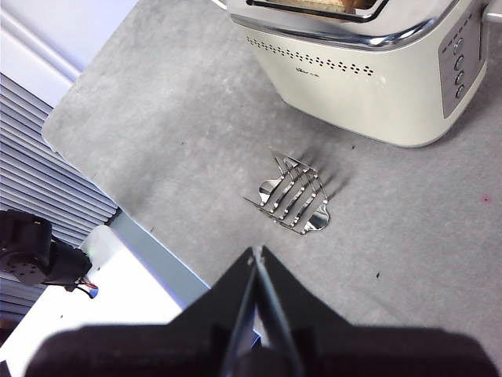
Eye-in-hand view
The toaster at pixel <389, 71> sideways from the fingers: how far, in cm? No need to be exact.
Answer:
right: 11
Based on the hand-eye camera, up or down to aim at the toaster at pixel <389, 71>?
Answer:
up
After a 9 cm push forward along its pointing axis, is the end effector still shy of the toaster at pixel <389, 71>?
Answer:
yes
